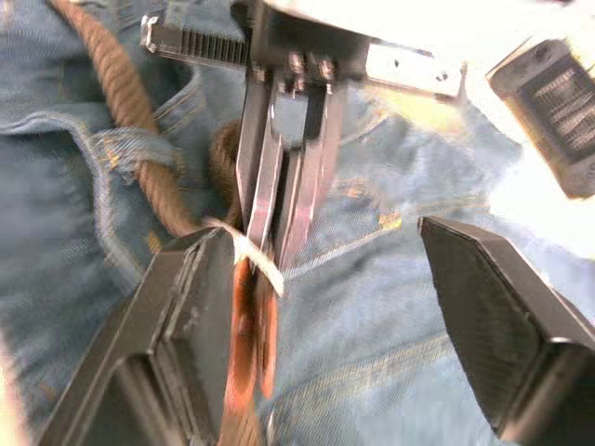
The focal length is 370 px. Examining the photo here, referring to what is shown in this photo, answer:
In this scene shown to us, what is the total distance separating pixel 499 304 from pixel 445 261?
23mm

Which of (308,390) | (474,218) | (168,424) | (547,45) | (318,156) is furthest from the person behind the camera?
(547,45)

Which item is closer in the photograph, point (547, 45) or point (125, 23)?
point (125, 23)

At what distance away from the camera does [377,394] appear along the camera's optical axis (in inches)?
7.06

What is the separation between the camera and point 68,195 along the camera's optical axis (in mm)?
154

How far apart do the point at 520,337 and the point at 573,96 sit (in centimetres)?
54.5

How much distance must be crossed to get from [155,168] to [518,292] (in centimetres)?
14.5

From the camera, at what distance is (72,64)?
18.3 cm

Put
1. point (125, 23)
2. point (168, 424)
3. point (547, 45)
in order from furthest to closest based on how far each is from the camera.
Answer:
point (547, 45), point (125, 23), point (168, 424)

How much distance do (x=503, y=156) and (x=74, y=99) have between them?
404 mm

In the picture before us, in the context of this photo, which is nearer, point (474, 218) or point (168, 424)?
point (168, 424)

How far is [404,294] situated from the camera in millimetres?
222

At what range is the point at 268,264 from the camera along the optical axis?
0.131 metres

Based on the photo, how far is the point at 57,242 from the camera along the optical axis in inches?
5.74

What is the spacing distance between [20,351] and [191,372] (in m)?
0.103

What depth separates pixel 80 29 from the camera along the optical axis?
181 mm

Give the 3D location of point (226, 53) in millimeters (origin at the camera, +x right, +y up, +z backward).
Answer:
(-27, 63, -138)

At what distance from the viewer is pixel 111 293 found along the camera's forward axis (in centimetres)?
14.4

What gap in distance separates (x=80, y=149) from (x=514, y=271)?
172 mm

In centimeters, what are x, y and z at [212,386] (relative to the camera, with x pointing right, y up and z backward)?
(-1.6, -3.2, -7.0)

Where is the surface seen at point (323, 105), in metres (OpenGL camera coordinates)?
(0.009, 0.040, -0.127)

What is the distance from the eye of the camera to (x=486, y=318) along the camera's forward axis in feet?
0.228

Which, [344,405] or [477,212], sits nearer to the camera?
[344,405]
